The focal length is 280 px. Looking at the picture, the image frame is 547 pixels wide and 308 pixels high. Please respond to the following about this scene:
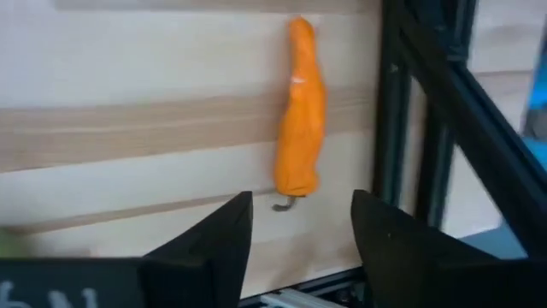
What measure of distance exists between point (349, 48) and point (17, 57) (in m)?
0.213

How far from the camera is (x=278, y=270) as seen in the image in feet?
0.846

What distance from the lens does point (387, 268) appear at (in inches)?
3.05

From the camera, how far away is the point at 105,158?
0.182 m

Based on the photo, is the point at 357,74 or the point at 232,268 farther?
the point at 357,74

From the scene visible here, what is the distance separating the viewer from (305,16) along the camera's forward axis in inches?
7.80

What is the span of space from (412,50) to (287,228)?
6.85 inches

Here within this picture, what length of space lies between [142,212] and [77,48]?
4.45 inches

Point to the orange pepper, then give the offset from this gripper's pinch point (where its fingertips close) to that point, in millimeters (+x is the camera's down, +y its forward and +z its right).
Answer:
[301, 120], offset (-43, 86, 6)

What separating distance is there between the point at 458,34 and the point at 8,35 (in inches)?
11.88

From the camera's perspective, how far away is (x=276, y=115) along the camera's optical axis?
0.213 meters

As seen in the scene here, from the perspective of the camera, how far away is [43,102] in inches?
6.39

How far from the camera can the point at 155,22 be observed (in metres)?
0.169

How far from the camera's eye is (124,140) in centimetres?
18.3

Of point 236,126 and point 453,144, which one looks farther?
point 453,144

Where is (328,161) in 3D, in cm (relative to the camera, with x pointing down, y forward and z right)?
(0.5, 24.1, 4.4)

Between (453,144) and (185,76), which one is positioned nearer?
(185,76)

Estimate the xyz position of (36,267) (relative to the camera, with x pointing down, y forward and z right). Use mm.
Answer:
(14, 35, -31)
